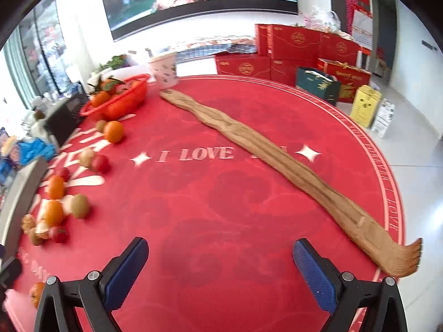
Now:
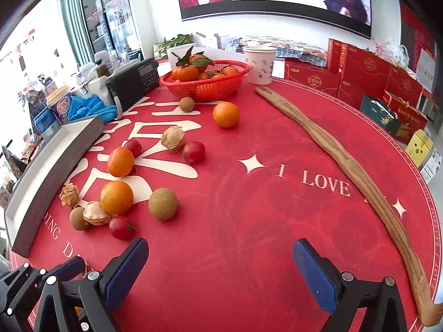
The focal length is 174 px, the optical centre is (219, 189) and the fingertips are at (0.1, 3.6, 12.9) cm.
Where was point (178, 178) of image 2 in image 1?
[93, 187]
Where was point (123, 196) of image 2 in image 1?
[55, 211]
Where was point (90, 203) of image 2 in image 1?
[38, 222]
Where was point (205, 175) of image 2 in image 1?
[109, 179]
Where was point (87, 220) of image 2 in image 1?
[38, 235]
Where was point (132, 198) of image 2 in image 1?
[63, 211]
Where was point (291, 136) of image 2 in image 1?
[180, 124]
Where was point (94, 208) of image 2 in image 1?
[41, 225]
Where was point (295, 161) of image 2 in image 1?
[179, 144]
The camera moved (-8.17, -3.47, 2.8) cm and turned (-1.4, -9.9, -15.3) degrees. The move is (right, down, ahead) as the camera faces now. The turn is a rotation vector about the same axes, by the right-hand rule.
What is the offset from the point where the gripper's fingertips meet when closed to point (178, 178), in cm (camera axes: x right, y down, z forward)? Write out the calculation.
Match in image 1: (93, 187)
Lens distortion: too large to triangulate
Estimated depth ~ 17.8 cm
Right of the camera = (x - centre x) * depth / focal length = (178 - 219) * 17.8 / 174 = -4.2 cm
Down from the camera = (y - centre y) * depth / focal length = (178 - 189) * 17.8 / 174 = -1.1 cm
Offset = (right, down, depth) - fingertips = (-4.2, -1.1, 17.8) - (0.1, 3.6, 12.9) = (-4.3, -4.7, 4.9) cm
Would closing now pinch that exact spot? no
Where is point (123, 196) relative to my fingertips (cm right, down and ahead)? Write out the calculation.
Match in image 1: (55, 211)
Lens distortion: too large to triangulate
Estimated depth ~ 14.4 cm
Right of the camera ~ -9.0 cm
Down from the camera ~ 0.7 cm
Offset = (right, down, depth) - fingertips = (-9.0, 0.7, 14.4) - (0.1, 3.6, 12.9) = (-9.1, -2.9, 1.5) cm
Would closing now pinch that exact spot? no
